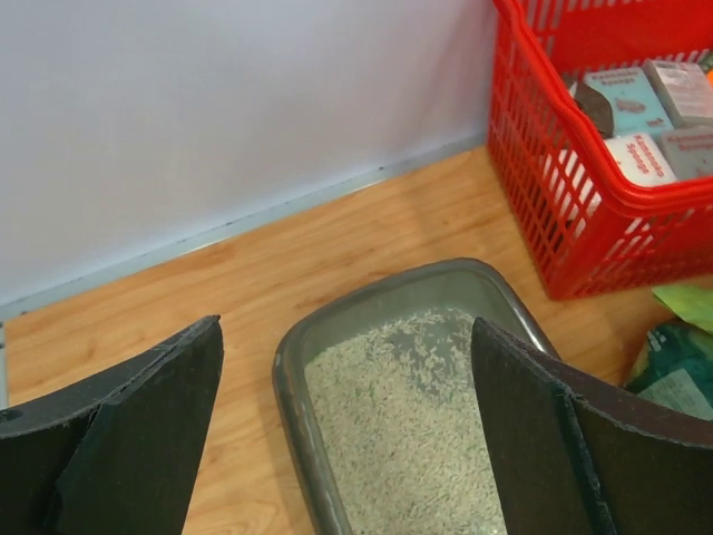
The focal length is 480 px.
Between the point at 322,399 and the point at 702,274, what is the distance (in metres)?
0.463

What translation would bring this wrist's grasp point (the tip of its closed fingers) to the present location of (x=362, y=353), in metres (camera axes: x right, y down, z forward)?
(0.010, 0.077, 0.386)

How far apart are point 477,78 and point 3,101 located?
0.527 meters

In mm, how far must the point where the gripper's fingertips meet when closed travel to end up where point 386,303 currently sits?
367

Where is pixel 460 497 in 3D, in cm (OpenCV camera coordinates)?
(9.9, 22.0, 45.7)

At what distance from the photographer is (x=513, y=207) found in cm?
62.8

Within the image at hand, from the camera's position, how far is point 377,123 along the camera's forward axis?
0.624 m

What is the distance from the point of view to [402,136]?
66.2 cm

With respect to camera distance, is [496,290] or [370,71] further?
[370,71]

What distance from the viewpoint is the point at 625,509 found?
0.067m

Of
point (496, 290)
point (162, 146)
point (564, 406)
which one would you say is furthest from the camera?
point (162, 146)

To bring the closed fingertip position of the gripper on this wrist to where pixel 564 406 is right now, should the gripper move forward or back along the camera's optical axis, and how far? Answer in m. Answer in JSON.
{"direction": "back", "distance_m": 0.063}

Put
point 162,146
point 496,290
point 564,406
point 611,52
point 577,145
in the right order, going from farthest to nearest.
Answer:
1. point 611,52
2. point 162,146
3. point 496,290
4. point 577,145
5. point 564,406

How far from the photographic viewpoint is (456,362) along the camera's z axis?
0.527 meters

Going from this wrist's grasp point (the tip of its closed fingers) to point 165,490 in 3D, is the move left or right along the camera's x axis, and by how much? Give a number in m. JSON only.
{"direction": "left", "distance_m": 0.038}

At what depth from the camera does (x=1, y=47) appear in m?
0.381

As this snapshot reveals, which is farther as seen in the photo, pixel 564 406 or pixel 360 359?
pixel 360 359

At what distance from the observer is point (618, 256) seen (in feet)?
1.498

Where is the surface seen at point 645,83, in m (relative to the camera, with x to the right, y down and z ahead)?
(0.352, -0.224, 0.588)

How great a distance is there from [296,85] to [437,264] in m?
0.253

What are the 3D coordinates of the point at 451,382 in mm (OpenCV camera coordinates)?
(102, 123, 516)

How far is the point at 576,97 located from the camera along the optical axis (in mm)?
559

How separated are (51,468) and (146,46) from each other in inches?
17.85

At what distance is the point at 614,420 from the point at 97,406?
0.275 feet

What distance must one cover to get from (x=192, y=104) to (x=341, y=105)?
174 mm

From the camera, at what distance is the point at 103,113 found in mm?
459
